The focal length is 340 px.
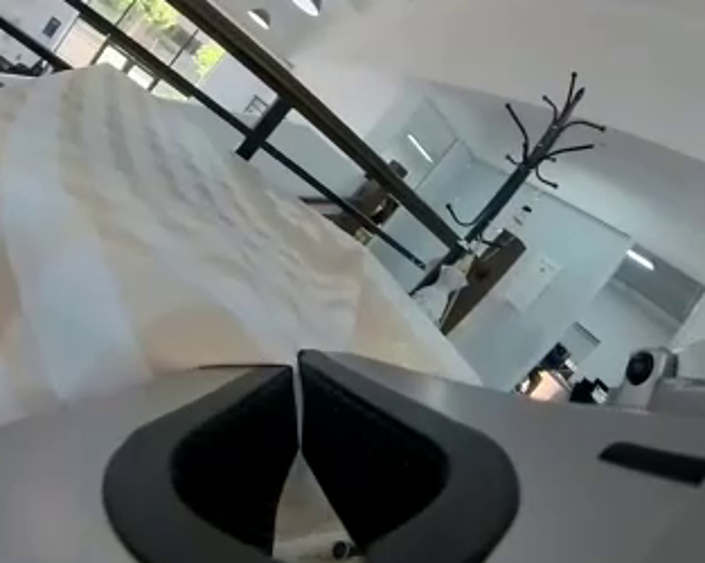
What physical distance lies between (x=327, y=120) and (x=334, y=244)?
1.610 feet

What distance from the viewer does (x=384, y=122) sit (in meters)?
3.74

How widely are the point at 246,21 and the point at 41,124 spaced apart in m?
6.84

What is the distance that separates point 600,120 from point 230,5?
6.22 metres

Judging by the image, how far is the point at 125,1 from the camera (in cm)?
404.8

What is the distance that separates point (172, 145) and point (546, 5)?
3463 mm

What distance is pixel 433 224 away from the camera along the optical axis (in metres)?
1.58

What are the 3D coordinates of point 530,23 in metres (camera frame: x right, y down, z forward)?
(1.685, -2.137, 2.342)

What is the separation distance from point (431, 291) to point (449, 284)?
0.07 m

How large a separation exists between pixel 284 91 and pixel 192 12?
1.211 feet

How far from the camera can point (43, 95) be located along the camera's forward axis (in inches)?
9.82

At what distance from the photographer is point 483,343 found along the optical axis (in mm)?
3922

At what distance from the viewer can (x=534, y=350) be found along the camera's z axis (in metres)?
3.54

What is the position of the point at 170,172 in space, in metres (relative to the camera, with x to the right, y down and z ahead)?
(-0.247, -0.141, 0.403)

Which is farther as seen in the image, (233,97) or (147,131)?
(233,97)

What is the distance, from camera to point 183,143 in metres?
0.55

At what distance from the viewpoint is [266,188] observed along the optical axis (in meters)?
0.79

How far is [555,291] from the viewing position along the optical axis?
3.54 m

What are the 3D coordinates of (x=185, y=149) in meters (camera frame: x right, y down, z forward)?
(-0.300, -0.230, 0.533)
